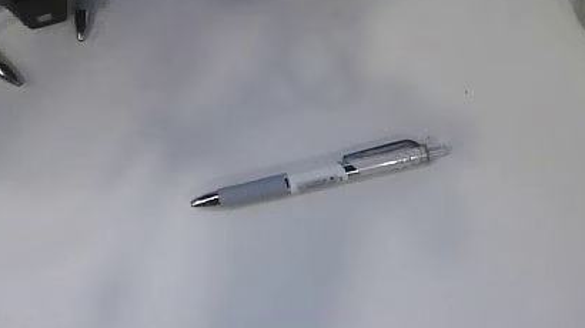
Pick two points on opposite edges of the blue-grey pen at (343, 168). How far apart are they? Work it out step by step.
Real size ≈ 15.0 cm
Edges: (191, 204), (444, 145)
Size in the image = √((444 - 191)² + (204 - 145)²) = 260 px
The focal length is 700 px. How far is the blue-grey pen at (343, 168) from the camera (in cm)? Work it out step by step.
Distance from the camera = focal length · real size / size in the image = 700 · 15.0 / 260 = 40.4 cm
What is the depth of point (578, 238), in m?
0.414
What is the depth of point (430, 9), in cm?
42.3
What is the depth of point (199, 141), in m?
0.401
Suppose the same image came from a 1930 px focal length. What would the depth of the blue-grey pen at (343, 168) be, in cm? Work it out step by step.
Distance from the camera = focal length · real size / size in the image = 1930 · 15.0 / 260 = 111.3 cm
